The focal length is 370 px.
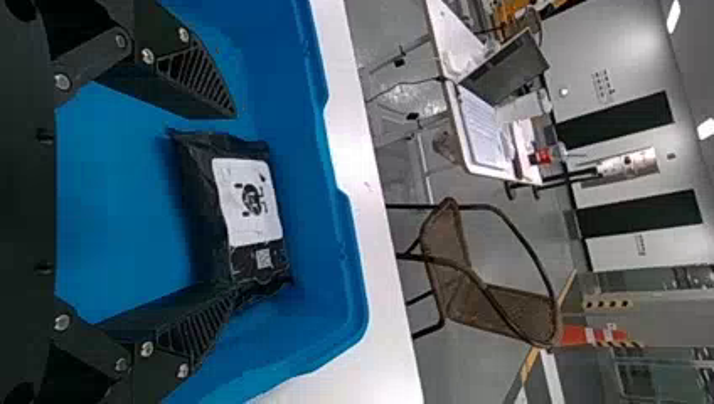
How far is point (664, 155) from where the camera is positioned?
21.909ft

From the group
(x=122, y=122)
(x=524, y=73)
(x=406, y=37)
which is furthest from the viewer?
(x=406, y=37)

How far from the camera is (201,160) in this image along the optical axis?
0.843 ft

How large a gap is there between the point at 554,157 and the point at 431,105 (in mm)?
1342

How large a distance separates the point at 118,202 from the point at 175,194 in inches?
1.53

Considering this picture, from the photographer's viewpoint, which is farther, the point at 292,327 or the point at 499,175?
the point at 499,175

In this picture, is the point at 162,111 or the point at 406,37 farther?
the point at 406,37

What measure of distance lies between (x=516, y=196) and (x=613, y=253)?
423.1cm

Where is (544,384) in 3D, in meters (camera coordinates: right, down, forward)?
(1.805, 1.822, 3.580)

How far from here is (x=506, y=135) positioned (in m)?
1.443

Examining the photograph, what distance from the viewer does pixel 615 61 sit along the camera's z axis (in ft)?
22.244

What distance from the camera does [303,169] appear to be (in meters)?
0.316

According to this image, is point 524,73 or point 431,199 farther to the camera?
point 431,199

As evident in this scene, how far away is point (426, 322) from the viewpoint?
208.5 cm

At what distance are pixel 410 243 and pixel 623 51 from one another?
23.389ft

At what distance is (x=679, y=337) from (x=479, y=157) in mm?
5313

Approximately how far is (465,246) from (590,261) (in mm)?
7319

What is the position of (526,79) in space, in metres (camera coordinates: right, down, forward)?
(0.564, -0.415, 1.249)

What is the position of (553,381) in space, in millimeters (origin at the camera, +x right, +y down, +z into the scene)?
(2017, 1911, 3825)

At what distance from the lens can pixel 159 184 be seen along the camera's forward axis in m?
0.257

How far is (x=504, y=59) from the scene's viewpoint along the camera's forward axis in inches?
41.51

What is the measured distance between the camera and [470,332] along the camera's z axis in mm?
2534

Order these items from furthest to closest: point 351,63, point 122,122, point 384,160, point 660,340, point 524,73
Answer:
point 660,340, point 384,160, point 524,73, point 351,63, point 122,122
